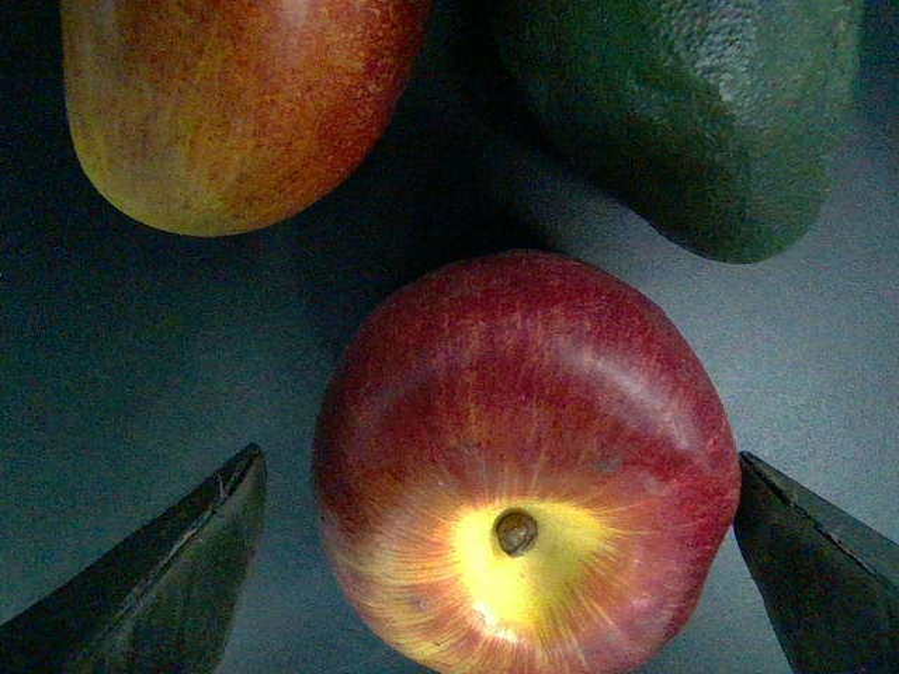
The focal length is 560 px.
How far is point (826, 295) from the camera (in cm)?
14.2
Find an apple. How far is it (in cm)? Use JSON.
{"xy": [527, 455], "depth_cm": 7.9}
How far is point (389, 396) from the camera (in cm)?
8.2
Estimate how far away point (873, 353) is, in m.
0.147
